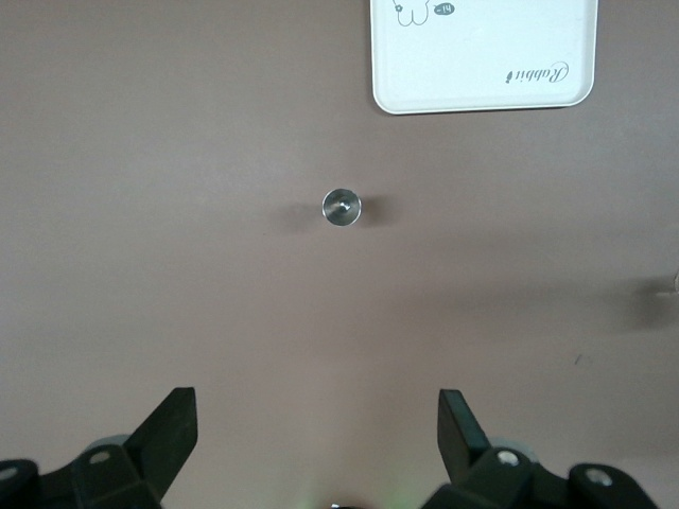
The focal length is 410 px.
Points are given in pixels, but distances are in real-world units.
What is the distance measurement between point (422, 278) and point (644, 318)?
349 mm

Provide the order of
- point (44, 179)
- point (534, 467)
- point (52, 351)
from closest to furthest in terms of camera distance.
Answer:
point (534, 467)
point (44, 179)
point (52, 351)

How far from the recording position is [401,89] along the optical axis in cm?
58.9

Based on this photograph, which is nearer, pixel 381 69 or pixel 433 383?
pixel 381 69

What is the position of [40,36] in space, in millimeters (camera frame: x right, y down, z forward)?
(-441, -326, 598)

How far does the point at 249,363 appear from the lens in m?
0.667

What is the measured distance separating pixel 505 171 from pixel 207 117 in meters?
0.448

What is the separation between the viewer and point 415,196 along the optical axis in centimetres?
61.4

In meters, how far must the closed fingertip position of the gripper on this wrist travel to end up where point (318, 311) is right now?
0.485

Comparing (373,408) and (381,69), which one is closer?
(381,69)

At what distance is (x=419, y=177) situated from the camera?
1.998 ft

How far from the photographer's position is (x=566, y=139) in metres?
0.593

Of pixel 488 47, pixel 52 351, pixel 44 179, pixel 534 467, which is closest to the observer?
pixel 534 467

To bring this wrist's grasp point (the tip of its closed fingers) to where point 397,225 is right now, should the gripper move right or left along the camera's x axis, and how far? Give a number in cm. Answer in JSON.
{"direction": "right", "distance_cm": 9.2}

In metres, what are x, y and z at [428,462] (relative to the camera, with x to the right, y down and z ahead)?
(0.142, 0.341, 0.683)

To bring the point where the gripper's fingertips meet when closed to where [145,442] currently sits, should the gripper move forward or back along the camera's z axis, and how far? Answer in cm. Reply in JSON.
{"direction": "back", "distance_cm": 4.8}

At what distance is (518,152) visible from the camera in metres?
0.598

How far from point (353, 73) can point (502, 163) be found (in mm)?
253

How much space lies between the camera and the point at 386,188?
0.614 m

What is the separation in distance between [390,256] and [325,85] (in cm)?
26.9

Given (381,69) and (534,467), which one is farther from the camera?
(381,69)

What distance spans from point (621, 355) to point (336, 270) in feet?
1.529

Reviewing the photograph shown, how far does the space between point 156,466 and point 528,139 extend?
62.1 centimetres

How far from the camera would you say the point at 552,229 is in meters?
0.614

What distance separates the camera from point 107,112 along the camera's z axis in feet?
2.007

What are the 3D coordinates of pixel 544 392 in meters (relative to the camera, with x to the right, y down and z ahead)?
(0.324, 0.215, 0.655)

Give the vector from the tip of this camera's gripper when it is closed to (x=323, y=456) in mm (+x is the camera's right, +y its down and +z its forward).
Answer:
(-23, 270, 524)
